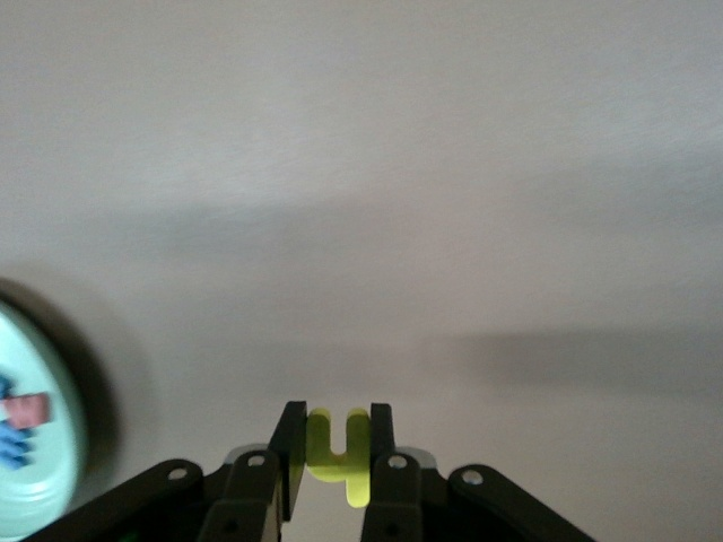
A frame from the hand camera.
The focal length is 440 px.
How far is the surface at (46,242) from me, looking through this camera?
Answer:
289 mm
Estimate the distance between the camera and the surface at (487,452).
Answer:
248 mm
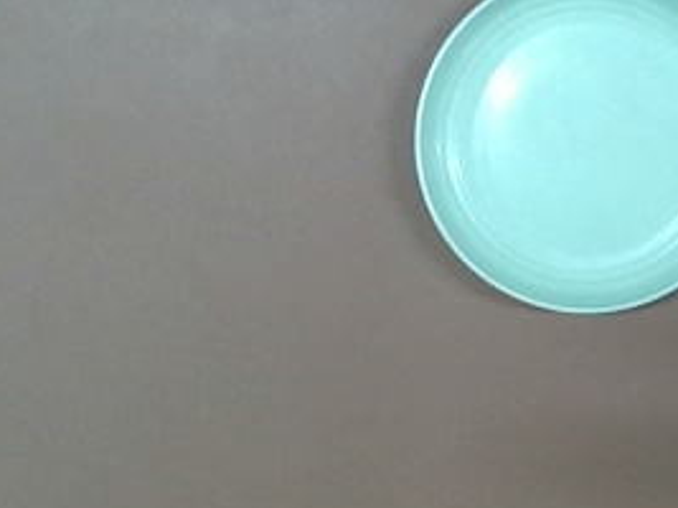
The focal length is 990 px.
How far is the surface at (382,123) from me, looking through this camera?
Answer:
595 mm
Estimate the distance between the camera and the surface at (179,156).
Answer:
620 mm
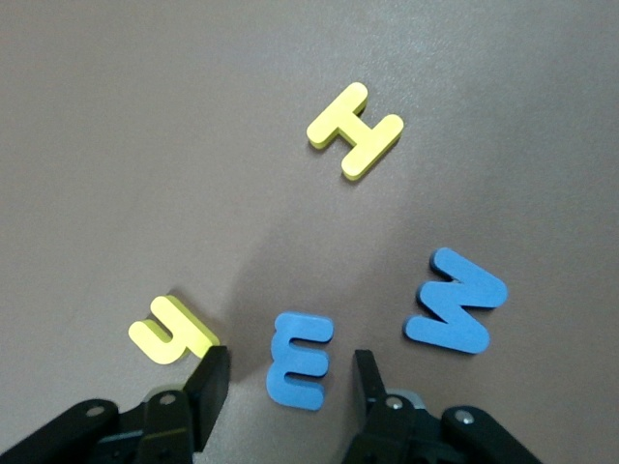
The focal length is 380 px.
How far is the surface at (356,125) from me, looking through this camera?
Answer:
154 mm
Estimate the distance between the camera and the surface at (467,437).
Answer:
98 mm
